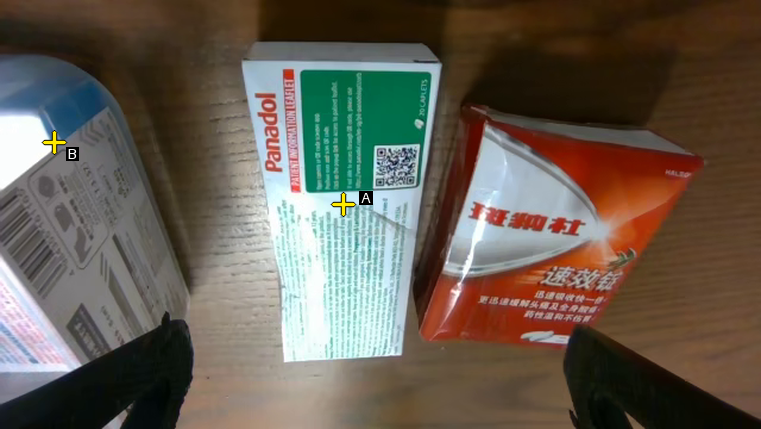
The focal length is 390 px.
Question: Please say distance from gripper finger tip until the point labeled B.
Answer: 3.8 inches.

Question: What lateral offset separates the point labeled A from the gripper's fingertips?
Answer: Left: 0.4 inches.

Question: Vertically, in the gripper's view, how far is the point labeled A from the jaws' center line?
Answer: Up: 1.0 inches.

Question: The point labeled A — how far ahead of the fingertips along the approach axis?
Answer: 1.4 inches.

